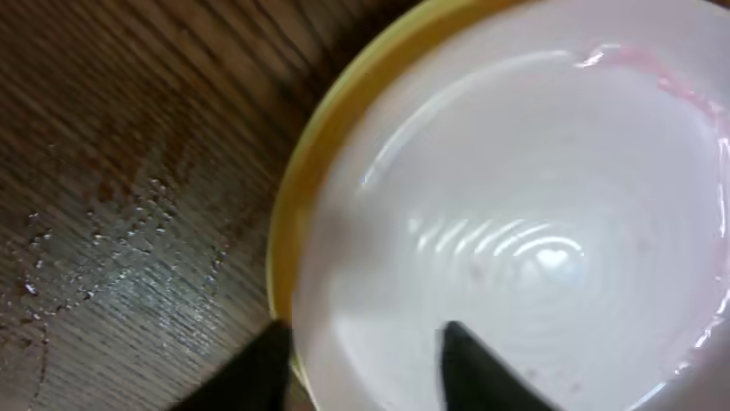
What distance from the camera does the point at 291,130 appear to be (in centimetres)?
11.5

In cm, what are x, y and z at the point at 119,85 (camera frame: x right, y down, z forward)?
(-6.8, -3.3, 10.1)

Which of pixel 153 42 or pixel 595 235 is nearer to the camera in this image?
pixel 153 42

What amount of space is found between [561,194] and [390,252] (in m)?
0.06

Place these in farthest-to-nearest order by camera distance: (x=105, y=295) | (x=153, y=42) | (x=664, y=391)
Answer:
1. (x=664, y=391)
2. (x=105, y=295)
3. (x=153, y=42)

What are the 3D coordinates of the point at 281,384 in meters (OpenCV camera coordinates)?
(-0.019, 0.040, 0.083)

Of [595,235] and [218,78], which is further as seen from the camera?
[595,235]

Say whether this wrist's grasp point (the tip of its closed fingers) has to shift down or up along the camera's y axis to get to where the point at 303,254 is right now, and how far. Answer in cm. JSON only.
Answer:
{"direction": "up", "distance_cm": 1.9}

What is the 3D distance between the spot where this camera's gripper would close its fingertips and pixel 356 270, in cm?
2.8

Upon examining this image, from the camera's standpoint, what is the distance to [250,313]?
135 millimetres

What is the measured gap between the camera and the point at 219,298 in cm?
13.0

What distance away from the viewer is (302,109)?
113 millimetres

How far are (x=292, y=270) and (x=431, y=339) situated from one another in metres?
0.06

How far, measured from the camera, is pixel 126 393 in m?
0.14

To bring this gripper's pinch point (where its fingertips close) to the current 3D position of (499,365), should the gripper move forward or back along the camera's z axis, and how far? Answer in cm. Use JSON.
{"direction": "back", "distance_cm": 2.5}

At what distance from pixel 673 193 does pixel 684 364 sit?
3.05 inches

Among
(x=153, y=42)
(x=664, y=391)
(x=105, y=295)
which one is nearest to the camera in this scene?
(x=153, y=42)

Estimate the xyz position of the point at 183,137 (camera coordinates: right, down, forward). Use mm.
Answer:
(-55, -21, 109)

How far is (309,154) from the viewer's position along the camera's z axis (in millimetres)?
106

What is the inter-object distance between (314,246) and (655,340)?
0.14m

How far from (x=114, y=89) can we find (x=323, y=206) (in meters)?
0.07

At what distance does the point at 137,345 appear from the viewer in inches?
5.11

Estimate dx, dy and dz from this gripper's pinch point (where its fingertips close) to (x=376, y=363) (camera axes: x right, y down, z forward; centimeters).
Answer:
(0.4, 2.2, 3.7)

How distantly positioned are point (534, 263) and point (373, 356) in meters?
0.07

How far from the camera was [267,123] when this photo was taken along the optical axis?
0.11 meters

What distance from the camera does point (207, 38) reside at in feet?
0.33

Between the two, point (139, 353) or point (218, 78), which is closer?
point (218, 78)
